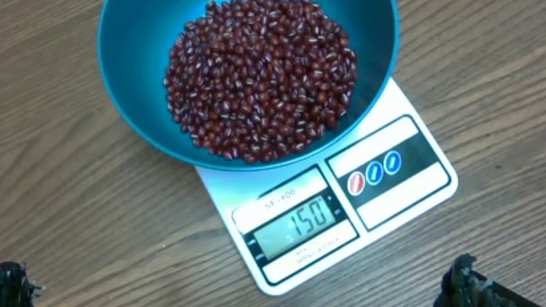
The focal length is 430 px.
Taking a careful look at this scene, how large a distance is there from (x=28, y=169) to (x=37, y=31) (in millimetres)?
125

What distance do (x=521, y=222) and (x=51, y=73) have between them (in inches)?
14.68

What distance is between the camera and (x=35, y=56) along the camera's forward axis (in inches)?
13.83

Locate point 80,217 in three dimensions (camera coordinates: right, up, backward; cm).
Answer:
(-14.3, -4.7, -31.3)

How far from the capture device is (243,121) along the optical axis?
0.273m

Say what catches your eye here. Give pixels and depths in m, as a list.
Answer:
- beans [260,73]: 0.277 m
- scale [398,182]: 0.298 m
- bowl [133,41]: 0.268 m

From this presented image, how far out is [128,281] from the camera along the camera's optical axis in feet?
0.988

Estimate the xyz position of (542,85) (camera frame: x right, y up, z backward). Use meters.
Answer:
(0.199, 0.051, -0.332)

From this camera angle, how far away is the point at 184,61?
0.293m

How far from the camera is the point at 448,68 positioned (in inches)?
13.29

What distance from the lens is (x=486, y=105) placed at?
0.329 meters

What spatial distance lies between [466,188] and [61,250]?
0.293 meters

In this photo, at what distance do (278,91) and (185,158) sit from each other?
0.083 meters

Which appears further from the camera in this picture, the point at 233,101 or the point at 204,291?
the point at 204,291

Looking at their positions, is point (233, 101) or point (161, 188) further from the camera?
point (161, 188)

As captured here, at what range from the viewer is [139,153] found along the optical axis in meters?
0.326

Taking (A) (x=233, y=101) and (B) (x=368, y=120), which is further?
(B) (x=368, y=120)

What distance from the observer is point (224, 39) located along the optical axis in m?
0.293
